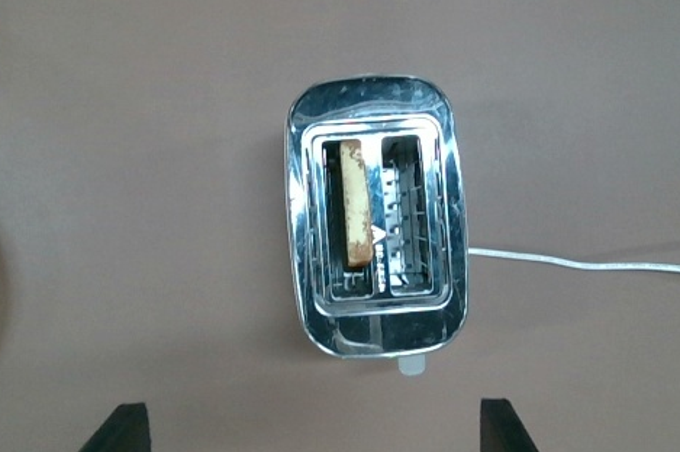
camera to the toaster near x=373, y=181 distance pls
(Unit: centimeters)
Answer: 49.3 cm.
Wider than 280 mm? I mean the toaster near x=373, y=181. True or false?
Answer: False.
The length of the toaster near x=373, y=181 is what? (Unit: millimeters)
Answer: 246 mm.
